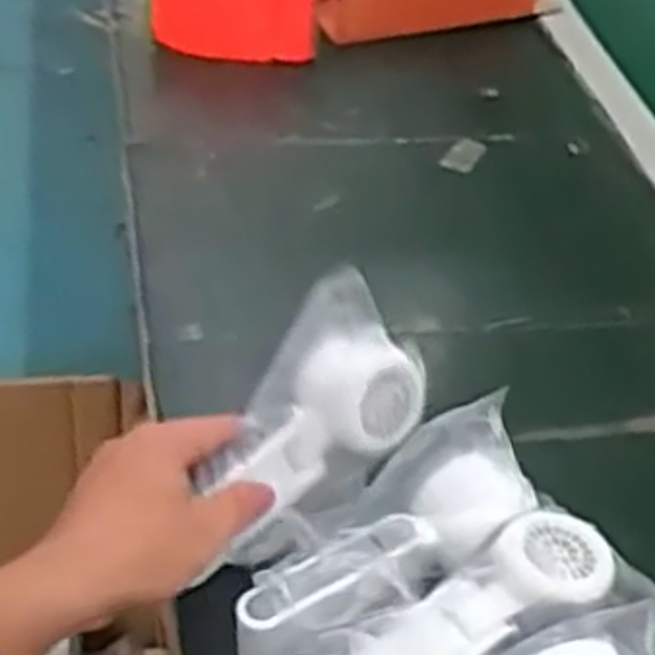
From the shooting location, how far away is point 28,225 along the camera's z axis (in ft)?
6.747

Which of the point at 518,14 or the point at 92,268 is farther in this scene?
the point at 92,268

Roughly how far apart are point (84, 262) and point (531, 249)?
3.937ft

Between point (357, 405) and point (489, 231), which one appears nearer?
point (357, 405)

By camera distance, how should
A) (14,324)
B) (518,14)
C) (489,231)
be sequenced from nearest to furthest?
(489,231)
(518,14)
(14,324)

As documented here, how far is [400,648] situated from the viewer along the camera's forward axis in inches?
21.12

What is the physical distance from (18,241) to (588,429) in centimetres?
150.2

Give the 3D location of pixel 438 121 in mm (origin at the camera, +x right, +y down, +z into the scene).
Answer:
(94, -174, 1019)

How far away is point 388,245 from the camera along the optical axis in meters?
0.869

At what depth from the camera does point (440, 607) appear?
54.7 centimetres

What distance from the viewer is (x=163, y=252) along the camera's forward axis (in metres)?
0.825

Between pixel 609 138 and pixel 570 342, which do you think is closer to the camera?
pixel 570 342

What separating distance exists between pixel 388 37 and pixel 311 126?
206 millimetres

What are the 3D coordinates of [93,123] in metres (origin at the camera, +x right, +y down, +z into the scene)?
(-0.445, -0.389, 2.317)

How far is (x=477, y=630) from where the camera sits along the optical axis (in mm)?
539

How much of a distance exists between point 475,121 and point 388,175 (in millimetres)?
133

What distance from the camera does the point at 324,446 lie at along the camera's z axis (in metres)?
0.628

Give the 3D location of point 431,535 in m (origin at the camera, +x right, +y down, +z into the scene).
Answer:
(0.051, 0.103, 0.589)

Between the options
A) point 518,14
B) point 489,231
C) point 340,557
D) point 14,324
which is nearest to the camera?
point 340,557

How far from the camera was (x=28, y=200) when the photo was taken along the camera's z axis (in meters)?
2.117

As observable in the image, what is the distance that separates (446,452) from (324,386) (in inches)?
2.80

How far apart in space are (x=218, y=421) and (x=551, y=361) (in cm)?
26.5

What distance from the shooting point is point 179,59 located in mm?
1042
